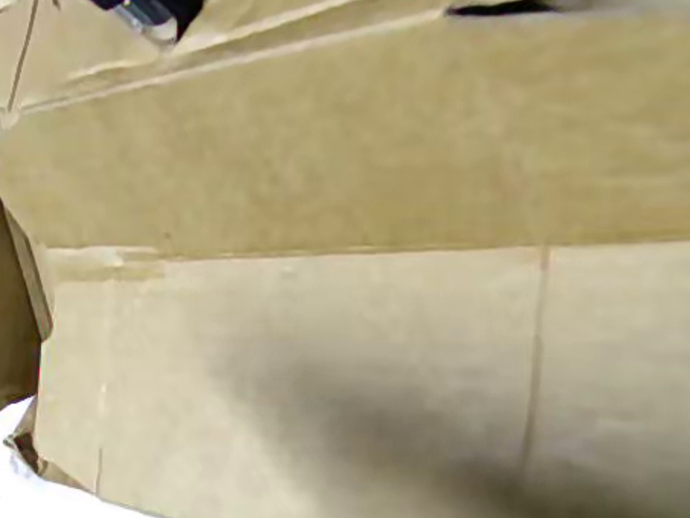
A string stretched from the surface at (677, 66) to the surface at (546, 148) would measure 1.4 centimeters.
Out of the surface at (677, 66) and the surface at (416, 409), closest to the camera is the surface at (677, 66).
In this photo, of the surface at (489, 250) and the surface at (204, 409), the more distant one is the surface at (204, 409).
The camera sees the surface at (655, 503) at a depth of 9.9 centimeters.
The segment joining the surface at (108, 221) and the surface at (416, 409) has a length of 6.0 centimeters.
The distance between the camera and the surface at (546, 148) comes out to 10.1 centimeters.
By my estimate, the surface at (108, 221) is 13.8 centimeters from the camera.
